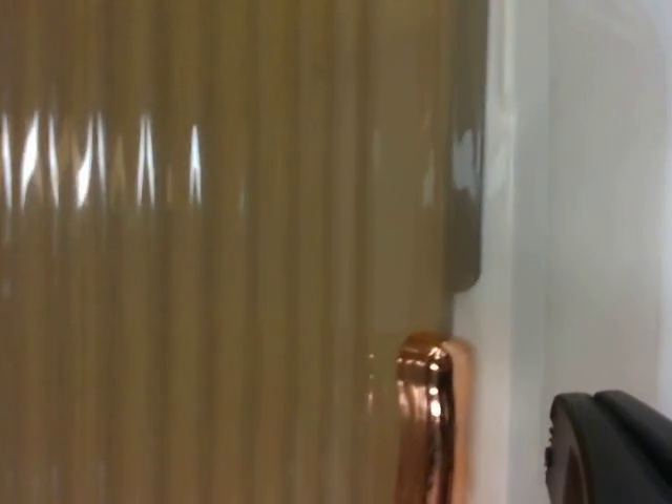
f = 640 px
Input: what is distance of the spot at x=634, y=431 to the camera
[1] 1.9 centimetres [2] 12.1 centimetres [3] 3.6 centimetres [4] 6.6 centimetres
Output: [2] 12.1 centimetres
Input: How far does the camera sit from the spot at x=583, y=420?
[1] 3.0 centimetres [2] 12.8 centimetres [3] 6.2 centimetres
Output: [2] 12.8 centimetres
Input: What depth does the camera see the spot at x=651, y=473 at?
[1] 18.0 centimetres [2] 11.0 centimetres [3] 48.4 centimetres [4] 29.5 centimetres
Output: [2] 11.0 centimetres
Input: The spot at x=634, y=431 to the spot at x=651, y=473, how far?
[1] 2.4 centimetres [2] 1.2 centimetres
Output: [2] 1.2 centimetres
